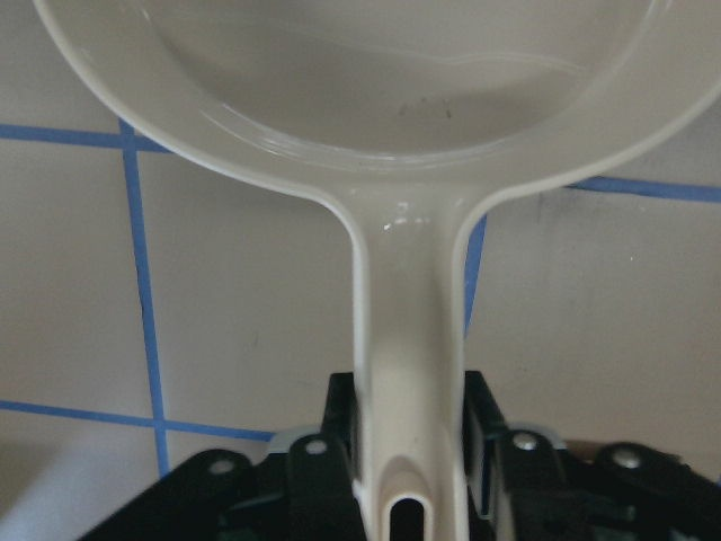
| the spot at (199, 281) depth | 15.4 in |
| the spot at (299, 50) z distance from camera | 7.7 in |
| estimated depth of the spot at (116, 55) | 6.2 in |
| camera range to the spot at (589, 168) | 5.7 in |
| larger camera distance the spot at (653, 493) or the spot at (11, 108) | the spot at (11, 108) |
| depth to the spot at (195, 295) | 15.6 in |
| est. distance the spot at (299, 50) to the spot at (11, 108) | 10.5 in |
